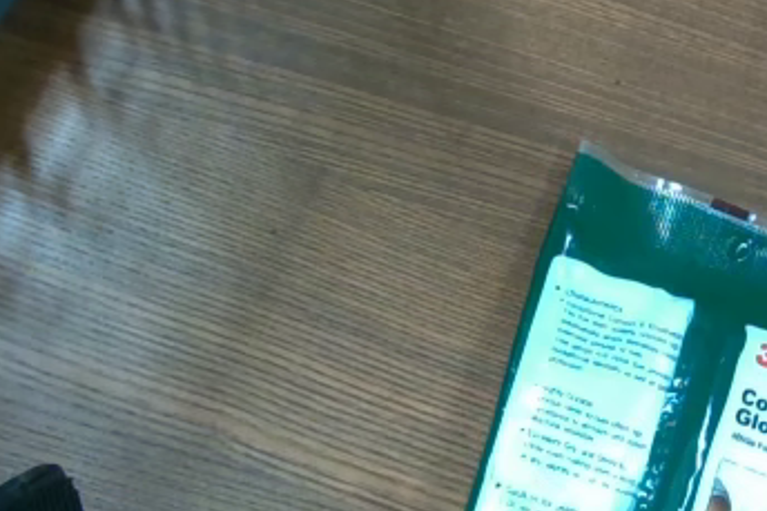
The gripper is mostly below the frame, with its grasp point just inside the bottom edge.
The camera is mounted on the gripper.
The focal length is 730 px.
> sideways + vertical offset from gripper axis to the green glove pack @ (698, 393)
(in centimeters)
right 7.9 centimeters, down 7.6 centimeters
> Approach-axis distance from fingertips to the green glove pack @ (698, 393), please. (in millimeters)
about 124 millimeters
